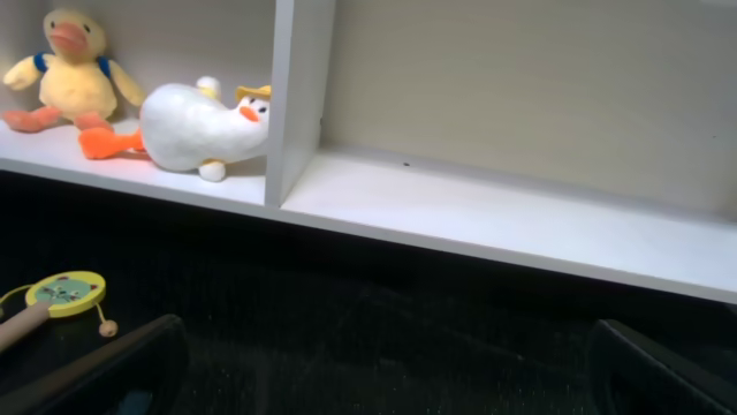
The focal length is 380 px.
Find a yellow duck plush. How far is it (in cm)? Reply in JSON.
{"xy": [77, 70], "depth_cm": 37.7}
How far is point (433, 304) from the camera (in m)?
0.371
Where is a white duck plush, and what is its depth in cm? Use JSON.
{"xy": [200, 136], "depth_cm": 31.4}
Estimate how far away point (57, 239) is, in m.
0.368
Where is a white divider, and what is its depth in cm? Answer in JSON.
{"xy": [303, 30], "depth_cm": 28.5}
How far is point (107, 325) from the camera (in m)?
0.280
